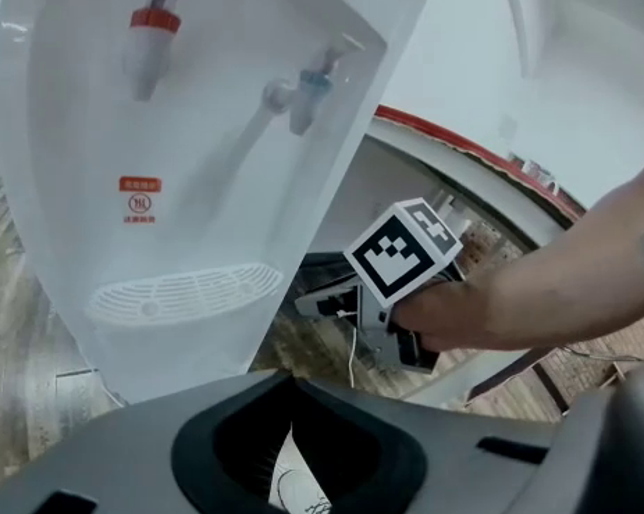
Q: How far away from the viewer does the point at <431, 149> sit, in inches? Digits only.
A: 15.1
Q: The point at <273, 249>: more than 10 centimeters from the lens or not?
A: Yep
